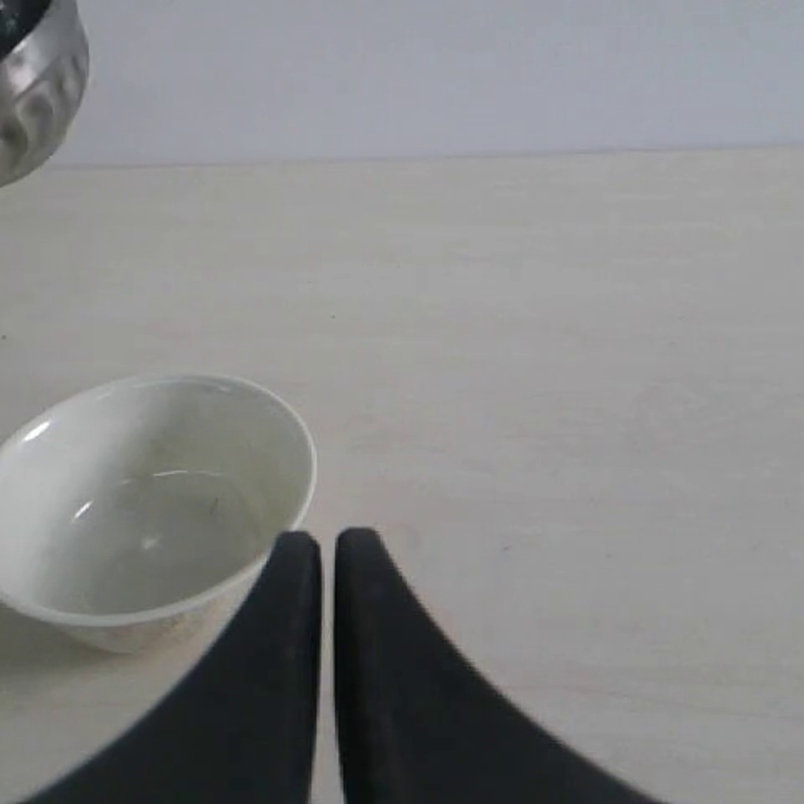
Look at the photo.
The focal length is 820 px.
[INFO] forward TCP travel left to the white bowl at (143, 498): 0.220 m
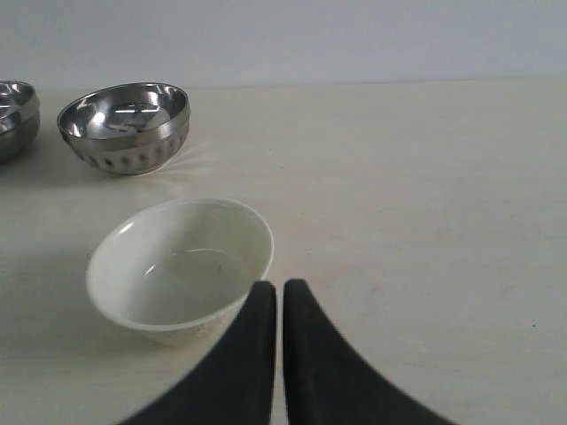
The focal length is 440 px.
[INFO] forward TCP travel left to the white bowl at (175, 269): 0.214 m
